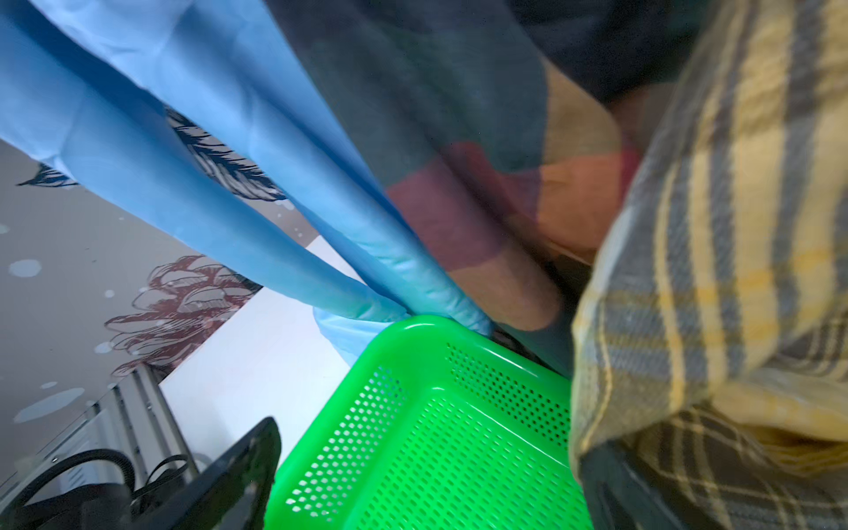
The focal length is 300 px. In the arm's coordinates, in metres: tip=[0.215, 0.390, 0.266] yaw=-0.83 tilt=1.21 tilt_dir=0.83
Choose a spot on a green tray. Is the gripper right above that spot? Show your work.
Green tray: pixel (414, 330)
Spot straight below the gripper: (483, 513)
Offset right in the image ~ -0.049 m
Offset up in the image ~ 0.133 m
Image right, in the arm's axes = (cos(yaw), sin(yaw)) = (cos(-0.83), sin(-0.83)) = (0.675, -0.738)
Image up, in the arm's axes = (-sin(yaw), cos(yaw)) = (0.738, 0.675)
Move = offset right * image right + offset up * image up = -0.049 * (0.675, -0.738) + 0.133 * (0.738, 0.675) = (0.065, 0.126) m
Goal = tip + move = (0.215, 0.390) + (0.065, 0.126) = (0.280, 0.516) m
Distance to move = sqrt(0.065**2 + 0.126**2) = 0.142 m
Lined up (within 0.02 m)? 0.142 >= 0.02, so no
